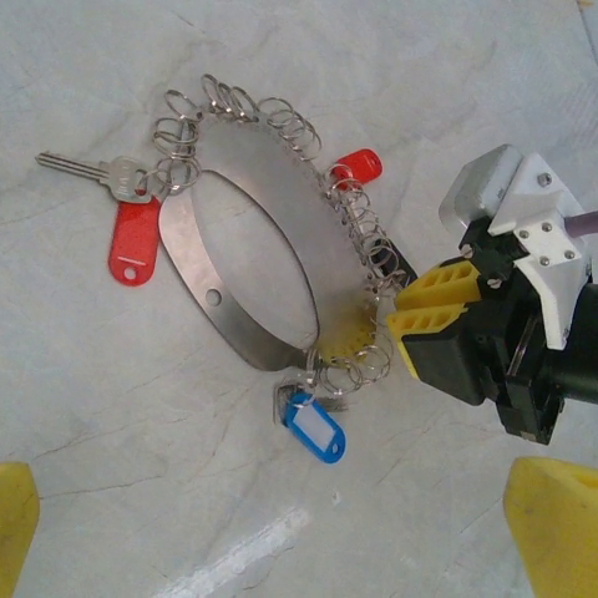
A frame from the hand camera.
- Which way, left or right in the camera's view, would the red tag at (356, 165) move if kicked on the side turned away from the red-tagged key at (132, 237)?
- Left
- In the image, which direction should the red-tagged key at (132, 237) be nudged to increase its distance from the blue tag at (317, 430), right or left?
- Left
